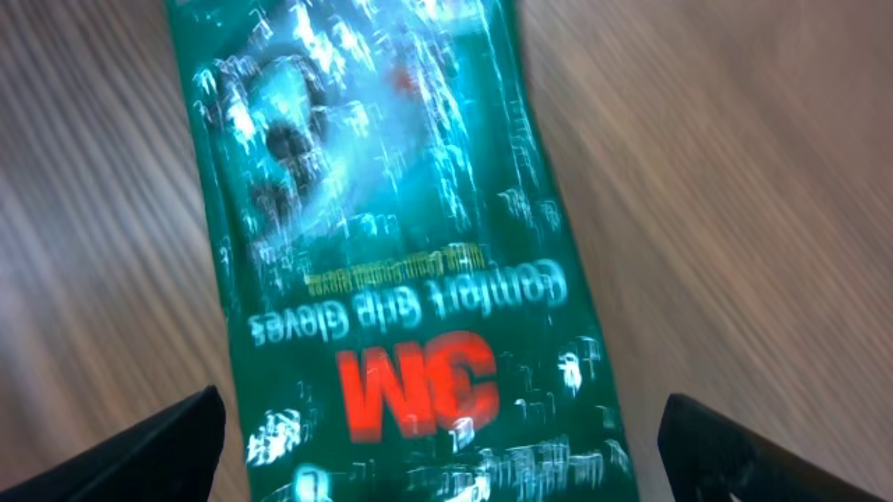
Query: Check whether the packet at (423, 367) sits less than 3.6 in away from the jaw tips.
Result: yep
